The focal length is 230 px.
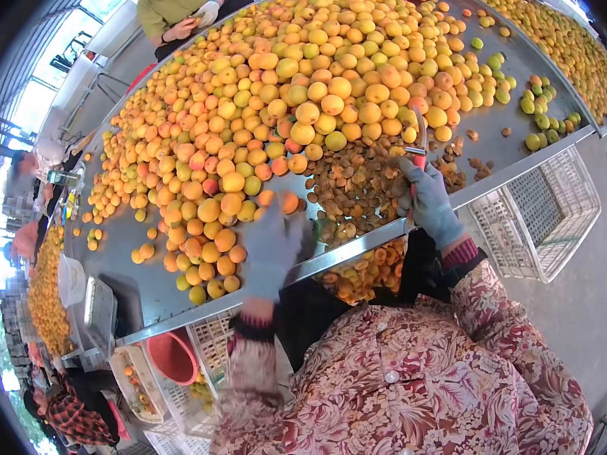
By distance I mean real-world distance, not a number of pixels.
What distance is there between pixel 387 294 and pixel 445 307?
0.14 metres

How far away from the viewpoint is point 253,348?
276mm

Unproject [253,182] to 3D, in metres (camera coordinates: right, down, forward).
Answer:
(-0.100, -0.091, 0.460)

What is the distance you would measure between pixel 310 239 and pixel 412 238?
0.22 m

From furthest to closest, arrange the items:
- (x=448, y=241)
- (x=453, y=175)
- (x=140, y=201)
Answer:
1. (x=140, y=201)
2. (x=453, y=175)
3. (x=448, y=241)

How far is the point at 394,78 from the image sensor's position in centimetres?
35.9

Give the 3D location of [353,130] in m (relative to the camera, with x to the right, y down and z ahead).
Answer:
(0.094, -0.192, 0.423)

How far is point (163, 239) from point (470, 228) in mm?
975

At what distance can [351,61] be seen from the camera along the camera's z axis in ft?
1.30

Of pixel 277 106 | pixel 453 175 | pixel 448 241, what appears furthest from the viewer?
pixel 277 106

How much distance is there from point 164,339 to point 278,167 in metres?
0.73

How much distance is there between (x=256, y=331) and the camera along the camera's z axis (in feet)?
0.94

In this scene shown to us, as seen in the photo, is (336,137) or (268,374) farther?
(336,137)

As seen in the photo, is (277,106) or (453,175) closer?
(453,175)

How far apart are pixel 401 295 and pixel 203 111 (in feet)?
2.07

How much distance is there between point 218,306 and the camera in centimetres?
42.1

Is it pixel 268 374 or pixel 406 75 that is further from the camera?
pixel 406 75

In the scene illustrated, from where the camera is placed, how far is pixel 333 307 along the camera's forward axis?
1.540 ft

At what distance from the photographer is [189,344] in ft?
2.05

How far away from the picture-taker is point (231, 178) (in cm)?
44.3

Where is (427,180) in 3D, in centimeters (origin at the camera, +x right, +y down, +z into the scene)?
(16.4, -6.6, 27.7)

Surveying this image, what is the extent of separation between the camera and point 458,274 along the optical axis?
0.26 meters

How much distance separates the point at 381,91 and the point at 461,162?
21.5 centimetres
